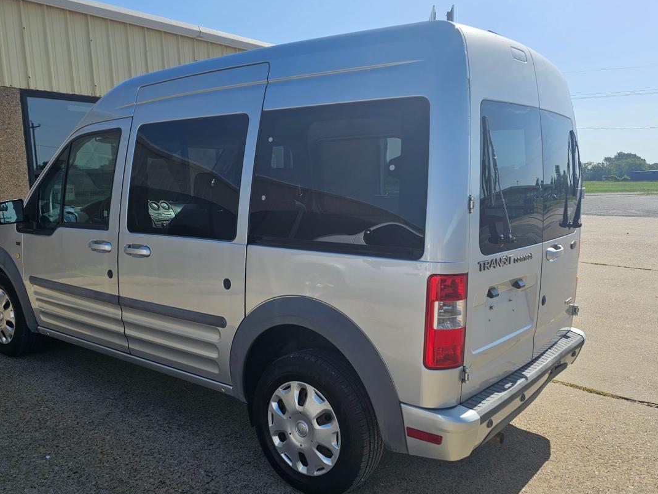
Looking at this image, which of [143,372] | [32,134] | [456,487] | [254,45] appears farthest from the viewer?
[254,45]

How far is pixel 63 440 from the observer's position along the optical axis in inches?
134

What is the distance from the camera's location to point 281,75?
9.90 feet

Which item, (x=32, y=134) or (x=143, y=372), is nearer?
(x=143, y=372)

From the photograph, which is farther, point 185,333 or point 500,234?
point 185,333

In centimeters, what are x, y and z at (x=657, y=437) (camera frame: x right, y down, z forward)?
(207, 121, 359)

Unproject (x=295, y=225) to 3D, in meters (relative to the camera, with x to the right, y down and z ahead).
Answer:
(-0.17, -0.11, 2.87)

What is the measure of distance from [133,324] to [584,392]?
3379 millimetres

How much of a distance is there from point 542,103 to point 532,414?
6.96 feet

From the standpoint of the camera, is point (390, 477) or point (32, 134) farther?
point (32, 134)

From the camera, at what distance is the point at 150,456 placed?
325 cm

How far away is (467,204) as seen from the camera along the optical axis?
8.01ft

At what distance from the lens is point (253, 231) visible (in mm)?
3035

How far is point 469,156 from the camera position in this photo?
245 centimetres

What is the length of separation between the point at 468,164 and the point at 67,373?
3766 millimetres

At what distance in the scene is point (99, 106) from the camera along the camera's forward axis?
4123 millimetres

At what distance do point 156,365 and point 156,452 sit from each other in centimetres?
60

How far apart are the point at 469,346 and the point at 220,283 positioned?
1424mm

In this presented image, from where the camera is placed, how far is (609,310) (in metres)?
6.89

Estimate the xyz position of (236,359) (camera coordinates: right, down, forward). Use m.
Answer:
(-0.52, 0.63, 3.13)

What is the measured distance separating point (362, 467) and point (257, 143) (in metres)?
1.76

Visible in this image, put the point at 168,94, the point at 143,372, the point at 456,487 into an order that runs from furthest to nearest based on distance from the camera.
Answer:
the point at 143,372 > the point at 168,94 > the point at 456,487

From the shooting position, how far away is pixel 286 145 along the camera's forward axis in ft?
9.69
